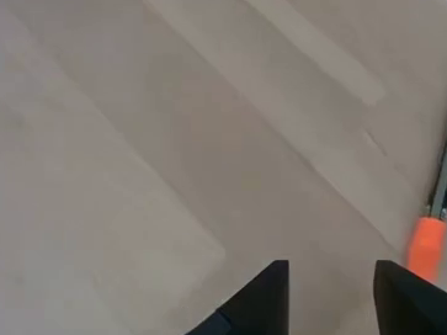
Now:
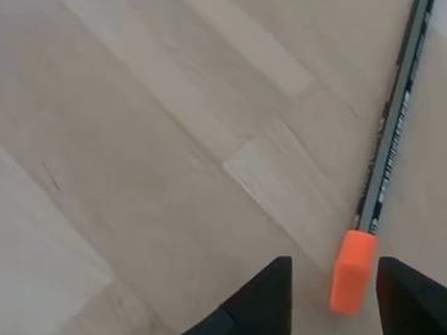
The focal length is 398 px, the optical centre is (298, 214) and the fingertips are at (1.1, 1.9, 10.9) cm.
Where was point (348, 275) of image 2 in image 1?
[422, 257]
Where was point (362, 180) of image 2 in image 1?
[432, 176]
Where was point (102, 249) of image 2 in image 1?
[215, 232]
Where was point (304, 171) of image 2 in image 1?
[381, 169]
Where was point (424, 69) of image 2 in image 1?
out of view
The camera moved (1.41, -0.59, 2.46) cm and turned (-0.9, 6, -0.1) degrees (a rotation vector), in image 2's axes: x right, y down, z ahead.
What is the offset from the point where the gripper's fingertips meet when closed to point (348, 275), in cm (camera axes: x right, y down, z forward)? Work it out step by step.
Match in image 1: (422, 257)
Lens distortion: small
With the camera's turn undone = (422, 257) rotated by (0.9, -6, 0.1) degrees = (377, 250)
Shift in x = 377 - 348 = 29 px
Pixels from centre = 377 - 298 = 79 px
Depth = (focal length · move right - pixels from centre · move ahead) / shift = (398 · 1.41 - 79 · 2.46) / 29 = (561.18 - 194.34) / 29 = 366.84 / 29 = 12.6 cm
Right of the camera = (x - centre x) · depth / focal length = (348 - 298) · 12.6 / 398 = 1.6 cm
Down from the camera = (y - centre y) · depth / focal length = (275 - 214) · 12.6 / 398 = 1.9 cm
Offset = (right, down, depth) - fingertips = (1.6, 1.9, 12.6) - (1.1, 1.9, 10.9) = (0.5, 0.0, 1.7) cm
Would closing now pinch that exact spot? no
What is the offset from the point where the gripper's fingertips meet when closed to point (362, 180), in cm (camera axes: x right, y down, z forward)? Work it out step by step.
Match in image 1: (432, 176)
Lens distortion: small
With the camera's turn undone = (432, 176) rotated by (0.9, -6, 0.1) degrees = (387, 171)
Shift in x = 387 - 362 = 25 px
Pixels from centre = 387 - 298 = 89 px
Depth = (focal length · move right - pixels from centre · move ahead) / shift = (398 · 1.41 - 89 · 2.46) / 25 = (561.18 - 218.94) / 25 = 342.24 / 25 = 13.7 cm
Right of the camera = (x - centre x) · depth / focal length = (362 - 298) · 13.7 / 398 = 2.2 cm
Down from the camera = (y - centre y) · depth / focal length = (180 - 214) · 13.7 / 398 = -1.2 cm
Offset = (right, down, depth) - fingertips = (2.2, -1.2, 13.7) - (1.1, 1.9, 10.9) = (1.1, -3.1, 2.8) cm
Would closing now pinch that exact spot? no
